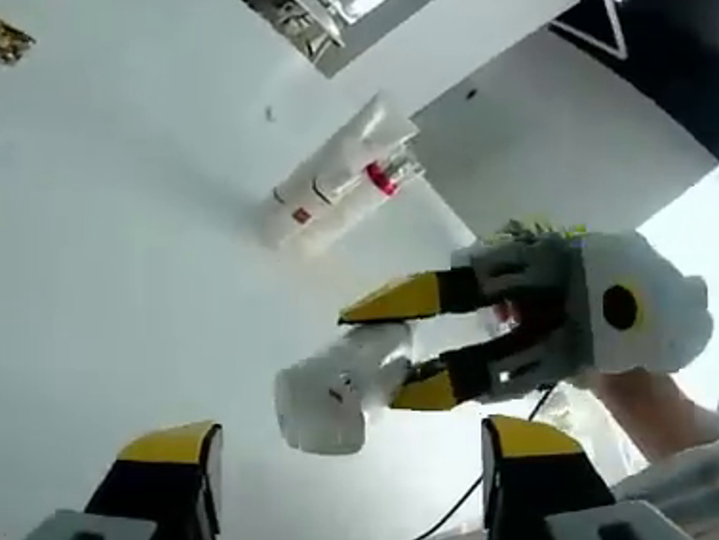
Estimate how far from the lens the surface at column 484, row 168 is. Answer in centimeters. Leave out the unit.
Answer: 304.3
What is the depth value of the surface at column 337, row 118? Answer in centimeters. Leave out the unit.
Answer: 91.8
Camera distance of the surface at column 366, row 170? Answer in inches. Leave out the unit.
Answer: 15.7
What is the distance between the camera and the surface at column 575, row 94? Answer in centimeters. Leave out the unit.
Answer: 274.9
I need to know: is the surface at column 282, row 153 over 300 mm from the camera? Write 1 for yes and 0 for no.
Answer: 1
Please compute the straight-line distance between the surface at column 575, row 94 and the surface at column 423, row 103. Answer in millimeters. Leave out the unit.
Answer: 1332
